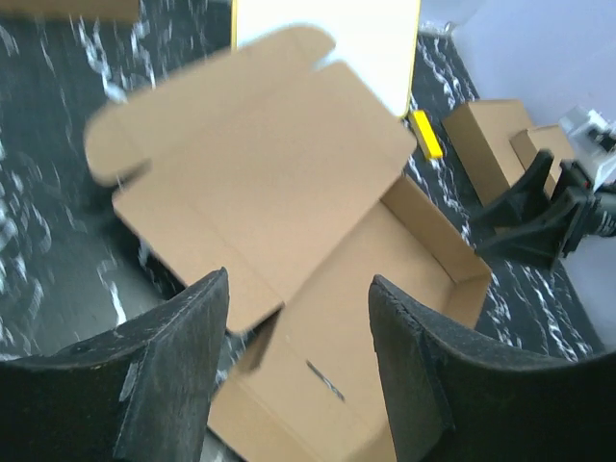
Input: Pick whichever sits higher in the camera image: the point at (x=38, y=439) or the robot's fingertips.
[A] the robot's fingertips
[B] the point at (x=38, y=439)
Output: [A] the robot's fingertips
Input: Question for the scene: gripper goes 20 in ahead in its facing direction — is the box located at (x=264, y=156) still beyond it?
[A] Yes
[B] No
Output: [B] No
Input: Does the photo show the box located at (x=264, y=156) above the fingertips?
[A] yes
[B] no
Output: [A] yes
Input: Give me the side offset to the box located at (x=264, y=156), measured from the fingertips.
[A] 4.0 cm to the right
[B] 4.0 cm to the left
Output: [B] 4.0 cm to the left
